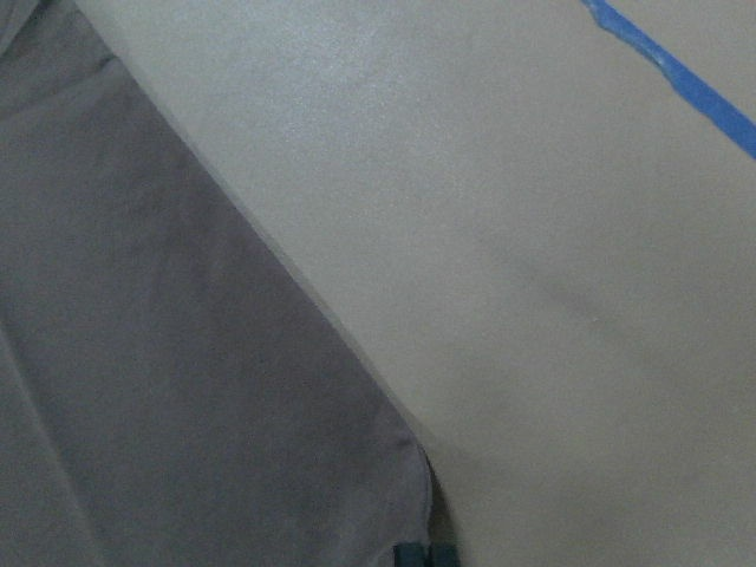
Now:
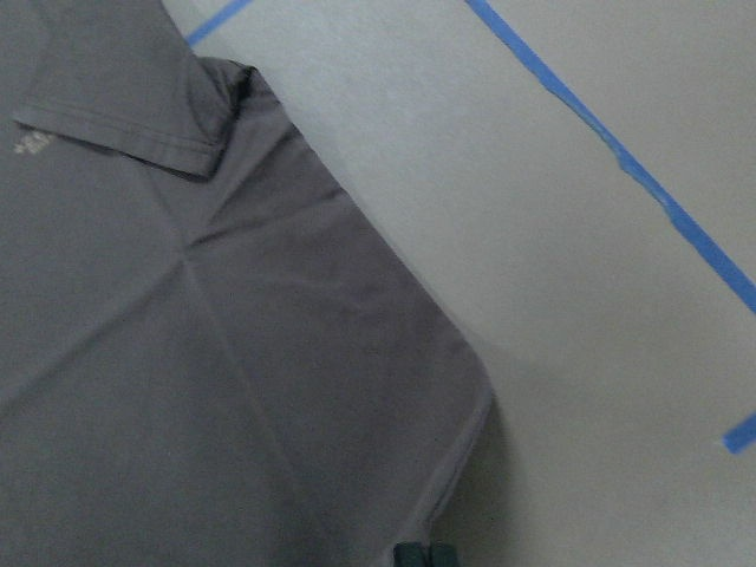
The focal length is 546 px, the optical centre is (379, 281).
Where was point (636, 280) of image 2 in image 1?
[631, 171]
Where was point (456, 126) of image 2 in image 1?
out of view
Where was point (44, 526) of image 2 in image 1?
out of view
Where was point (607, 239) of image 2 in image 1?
[587, 121]
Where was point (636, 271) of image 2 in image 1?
[630, 159]
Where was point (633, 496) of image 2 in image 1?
[654, 473]
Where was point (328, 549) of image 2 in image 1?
out of view
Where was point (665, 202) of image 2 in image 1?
[662, 62]
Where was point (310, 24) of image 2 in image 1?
out of view
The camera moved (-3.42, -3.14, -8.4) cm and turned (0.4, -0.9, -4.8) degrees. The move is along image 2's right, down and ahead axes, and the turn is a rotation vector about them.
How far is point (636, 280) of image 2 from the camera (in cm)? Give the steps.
In image 1: (631, 171)
Lens distortion: small
Without the rotation = (631, 171) rotated by (-0.4, 0.9, 4.8) degrees = (649, 196)
Shift in y = 196 − 280 = -84 px
Pixels from centre = 196 − 281 = -85 px
Depth = (focal length × move down − pixels from centre × move ahead) / shift = (546 × (-3.14) − (-85) × (-8.4)) / (-84) = (-1714.44 − 714) / (-84) = -2428.44 / (-84) = 28.9 cm
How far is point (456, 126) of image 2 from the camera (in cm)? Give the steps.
In image 1: out of view, so can't triangulate
Depth ≈ 33.2 cm
